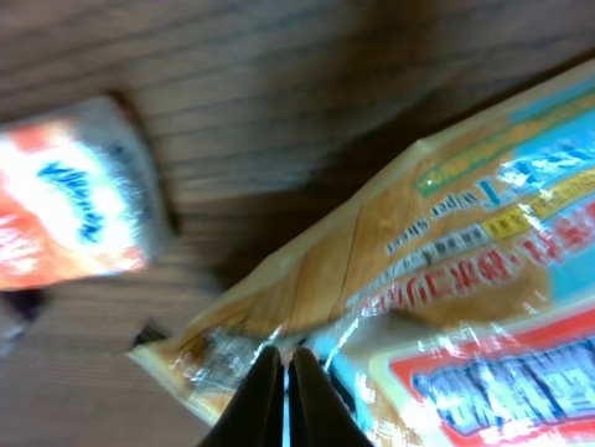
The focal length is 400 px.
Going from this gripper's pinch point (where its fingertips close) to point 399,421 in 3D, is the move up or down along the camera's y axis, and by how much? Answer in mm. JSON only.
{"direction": "down", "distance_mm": 23}

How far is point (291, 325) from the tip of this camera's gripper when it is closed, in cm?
1.6

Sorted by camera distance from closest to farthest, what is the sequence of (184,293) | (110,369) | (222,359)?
1. (222,359)
2. (184,293)
3. (110,369)

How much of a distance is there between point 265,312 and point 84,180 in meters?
0.060

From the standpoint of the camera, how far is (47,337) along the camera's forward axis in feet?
0.606

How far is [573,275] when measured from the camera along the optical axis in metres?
0.086

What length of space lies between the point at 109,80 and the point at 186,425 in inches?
6.82

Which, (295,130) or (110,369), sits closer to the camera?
(295,130)

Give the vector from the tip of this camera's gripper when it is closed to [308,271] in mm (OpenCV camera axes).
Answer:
(6, -21, 17)

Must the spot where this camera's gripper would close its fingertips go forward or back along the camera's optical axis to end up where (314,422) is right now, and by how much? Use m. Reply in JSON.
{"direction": "back", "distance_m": 0.034}

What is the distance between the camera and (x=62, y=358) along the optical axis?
19.2 centimetres

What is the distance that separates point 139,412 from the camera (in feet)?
0.680

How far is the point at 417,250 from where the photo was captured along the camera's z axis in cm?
10.5

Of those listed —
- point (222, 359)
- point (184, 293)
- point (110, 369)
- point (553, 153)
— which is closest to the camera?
point (553, 153)

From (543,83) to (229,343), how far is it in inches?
3.99

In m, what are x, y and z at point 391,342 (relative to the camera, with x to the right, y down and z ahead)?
(0.025, 0.032, 0.110)

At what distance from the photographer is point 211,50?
107 mm

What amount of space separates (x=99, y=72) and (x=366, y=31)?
0.076m

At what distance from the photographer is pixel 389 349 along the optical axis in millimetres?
109

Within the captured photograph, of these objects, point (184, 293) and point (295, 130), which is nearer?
point (295, 130)

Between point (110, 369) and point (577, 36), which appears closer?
point (577, 36)

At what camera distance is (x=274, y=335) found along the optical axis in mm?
108

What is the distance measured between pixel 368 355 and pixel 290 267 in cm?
3.2

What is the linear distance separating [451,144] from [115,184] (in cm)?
8.8

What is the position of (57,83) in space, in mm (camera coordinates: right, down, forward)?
(-72, -42, 118)

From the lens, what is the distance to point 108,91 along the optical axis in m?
0.117

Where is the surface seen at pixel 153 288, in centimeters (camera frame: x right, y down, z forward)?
(-5.7, 2.6, 15.7)
